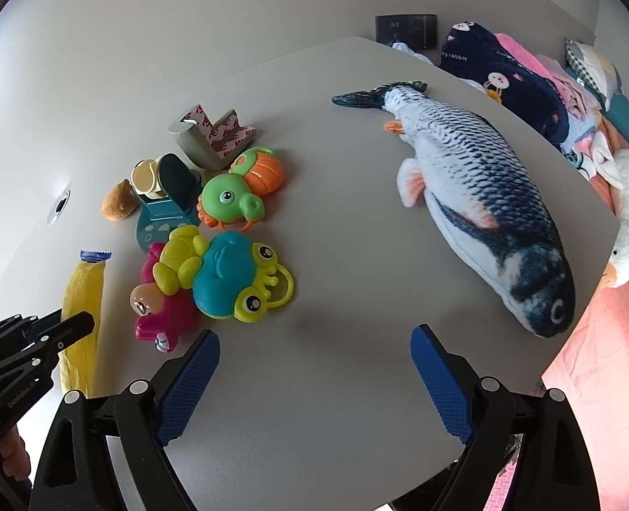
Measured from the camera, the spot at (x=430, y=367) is 3.6 in away.
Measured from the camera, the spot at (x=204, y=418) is 5.0 in away.
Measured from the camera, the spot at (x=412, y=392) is 4.7 in away.
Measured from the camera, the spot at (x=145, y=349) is 5.9 in away.
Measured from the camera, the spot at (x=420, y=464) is 4.0 in away.
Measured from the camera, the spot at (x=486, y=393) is 2.5 in away.
